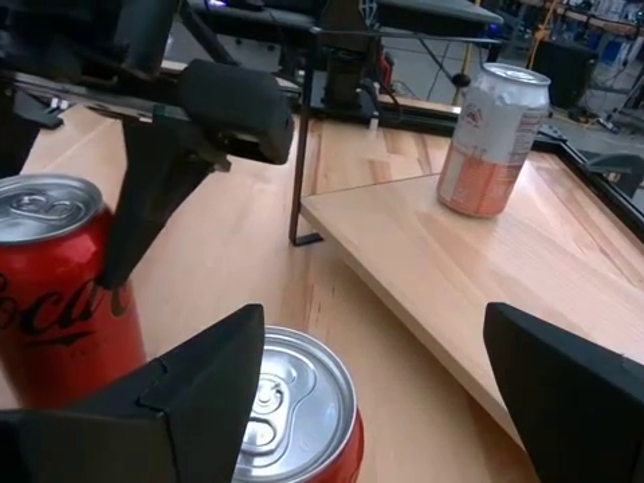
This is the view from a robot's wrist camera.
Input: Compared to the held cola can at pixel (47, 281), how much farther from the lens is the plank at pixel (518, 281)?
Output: In this image, the plank at pixel (518, 281) is behind the held cola can at pixel (47, 281) by roughly 135 mm.
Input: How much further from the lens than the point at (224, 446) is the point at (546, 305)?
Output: Taking the point at (224, 446) as the reference, the point at (546, 305) is farther away by 222 mm.
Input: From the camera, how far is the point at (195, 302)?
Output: From the viewpoint of this photo, the point at (195, 302) is 325 mm away.
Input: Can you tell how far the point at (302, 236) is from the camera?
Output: The point at (302, 236) sits 402 mm from the camera.
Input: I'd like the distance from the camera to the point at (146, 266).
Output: The estimated depth of the point at (146, 266) from the camera is 350 mm.
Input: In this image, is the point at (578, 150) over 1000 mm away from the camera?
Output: no
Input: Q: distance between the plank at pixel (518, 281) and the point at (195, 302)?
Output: The plank at pixel (518, 281) and the point at (195, 302) sit about 243 mm from each other.
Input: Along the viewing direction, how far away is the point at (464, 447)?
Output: The camera sees the point at (464, 447) at a depth of 254 mm.
